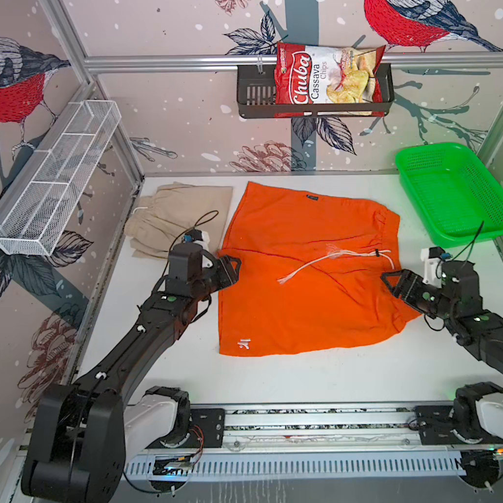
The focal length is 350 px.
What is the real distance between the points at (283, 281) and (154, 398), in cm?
40.9
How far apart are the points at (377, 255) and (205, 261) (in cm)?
51.0
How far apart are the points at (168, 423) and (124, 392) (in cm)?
21.9
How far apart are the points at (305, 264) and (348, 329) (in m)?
0.202
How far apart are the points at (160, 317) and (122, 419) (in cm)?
18.0
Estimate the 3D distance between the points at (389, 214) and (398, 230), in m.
0.056
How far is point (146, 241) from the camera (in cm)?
103.7
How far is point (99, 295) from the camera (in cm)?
100.6
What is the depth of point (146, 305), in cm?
61.4
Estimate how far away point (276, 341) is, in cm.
85.0
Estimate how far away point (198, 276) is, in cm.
69.4
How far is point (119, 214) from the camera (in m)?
1.175
